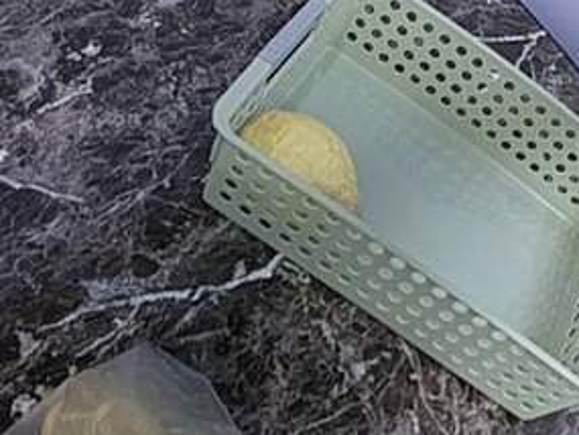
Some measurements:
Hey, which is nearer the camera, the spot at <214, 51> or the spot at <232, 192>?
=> The spot at <232, 192>.
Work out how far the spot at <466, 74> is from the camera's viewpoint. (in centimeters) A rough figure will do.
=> 52 cm.
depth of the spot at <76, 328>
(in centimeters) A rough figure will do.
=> 38 cm.
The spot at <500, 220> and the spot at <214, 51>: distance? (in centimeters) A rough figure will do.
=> 25 cm.
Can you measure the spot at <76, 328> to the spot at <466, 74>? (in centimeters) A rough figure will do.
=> 34 cm.
